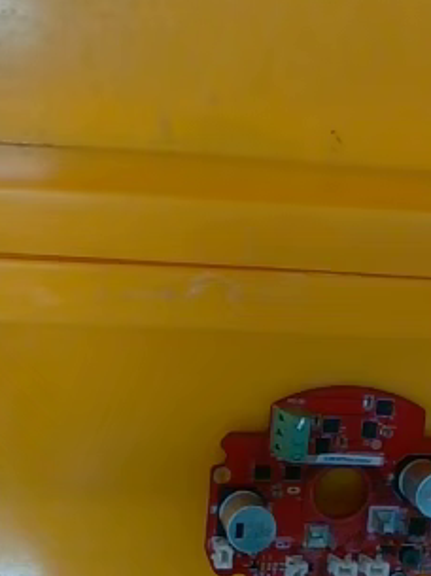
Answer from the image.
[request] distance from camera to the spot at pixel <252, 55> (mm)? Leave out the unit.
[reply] 225
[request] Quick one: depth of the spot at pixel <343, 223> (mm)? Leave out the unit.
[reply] 174
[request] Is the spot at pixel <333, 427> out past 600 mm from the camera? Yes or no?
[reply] No.
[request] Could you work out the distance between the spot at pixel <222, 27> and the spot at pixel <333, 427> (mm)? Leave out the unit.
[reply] 133
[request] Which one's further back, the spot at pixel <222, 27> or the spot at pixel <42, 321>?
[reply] spot at pixel <222, 27>
